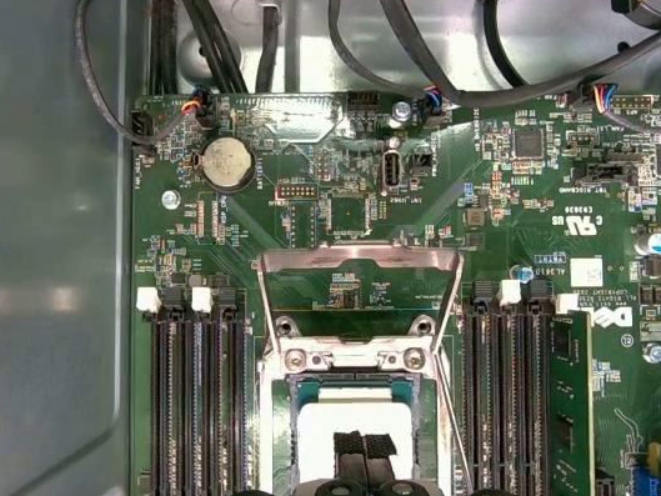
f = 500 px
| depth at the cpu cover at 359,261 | 19.8 centimetres |
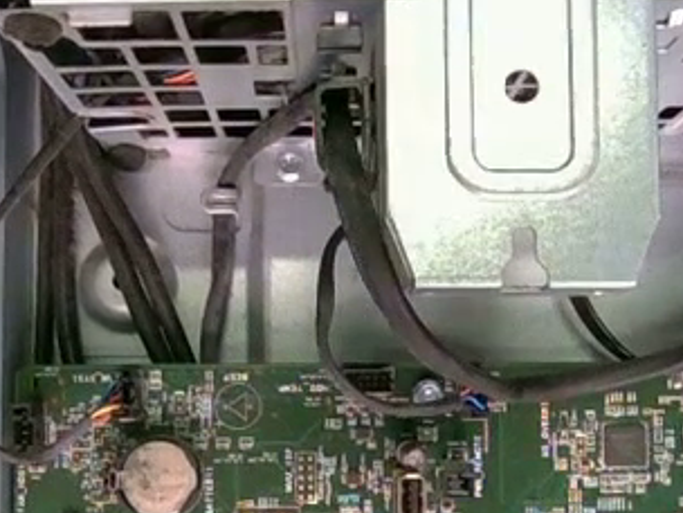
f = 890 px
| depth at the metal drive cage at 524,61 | 16.3 centimetres |
